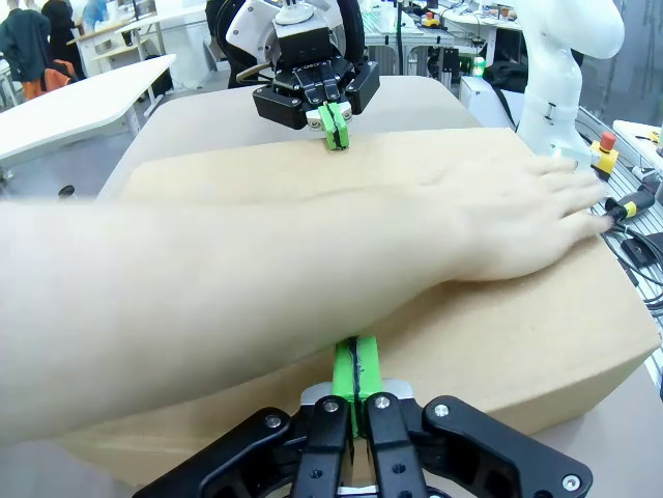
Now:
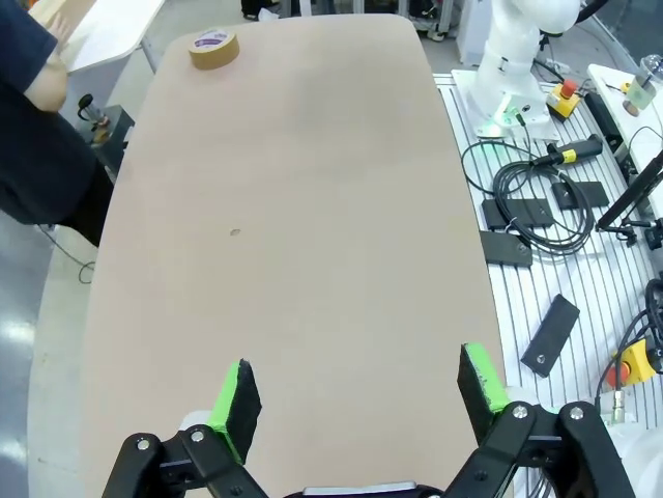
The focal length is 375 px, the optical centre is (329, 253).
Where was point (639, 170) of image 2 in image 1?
out of view
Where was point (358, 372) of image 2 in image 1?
out of view
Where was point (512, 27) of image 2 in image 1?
[553, 65]
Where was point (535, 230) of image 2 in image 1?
hidden
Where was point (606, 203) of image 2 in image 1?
out of view
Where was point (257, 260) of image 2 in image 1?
hidden
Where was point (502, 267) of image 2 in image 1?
hidden
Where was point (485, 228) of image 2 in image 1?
hidden
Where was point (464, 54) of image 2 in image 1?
hidden
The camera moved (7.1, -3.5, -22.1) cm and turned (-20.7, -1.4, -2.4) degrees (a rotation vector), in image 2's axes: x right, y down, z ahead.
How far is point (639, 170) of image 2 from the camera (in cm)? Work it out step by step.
In image 1: out of view, so can't triangulate
Depth by eye ≈ 65.8 cm
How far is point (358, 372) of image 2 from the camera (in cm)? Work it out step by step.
In image 1: out of view, so can't triangulate
Depth by eye ≈ 44.7 cm
